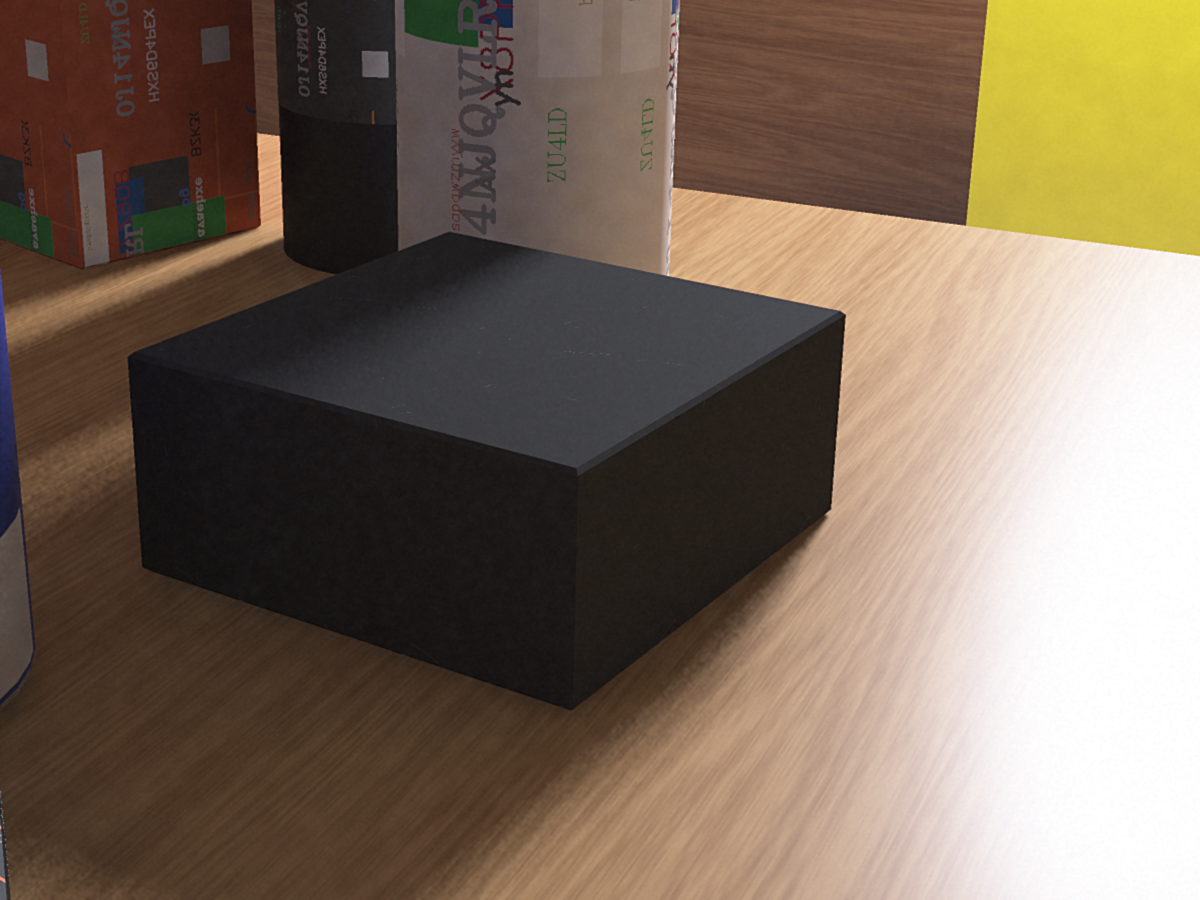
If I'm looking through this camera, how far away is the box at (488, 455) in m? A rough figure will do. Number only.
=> 0.30
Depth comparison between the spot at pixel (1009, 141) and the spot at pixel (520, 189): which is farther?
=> spot at pixel (1009, 141)
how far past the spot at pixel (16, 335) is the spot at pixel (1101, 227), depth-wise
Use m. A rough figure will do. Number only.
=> 1.73
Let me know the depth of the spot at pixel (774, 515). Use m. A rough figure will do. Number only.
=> 0.35
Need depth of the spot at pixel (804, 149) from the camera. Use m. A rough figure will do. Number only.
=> 3.31
